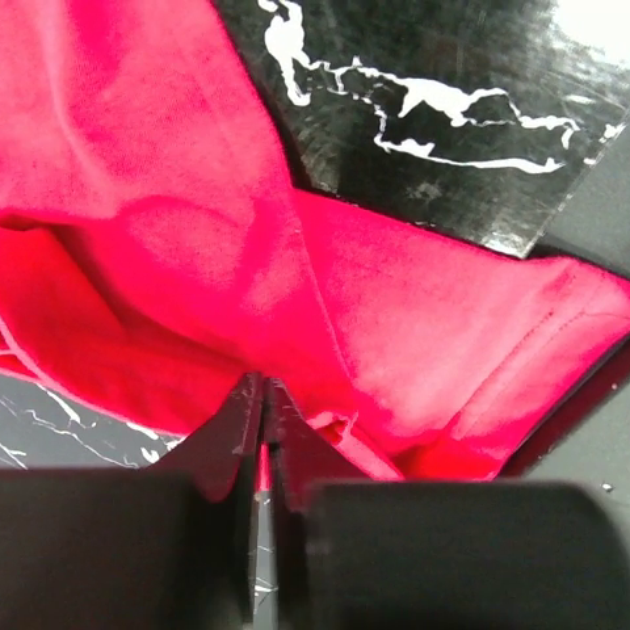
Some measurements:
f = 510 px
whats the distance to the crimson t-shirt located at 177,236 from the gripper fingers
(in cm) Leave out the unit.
5
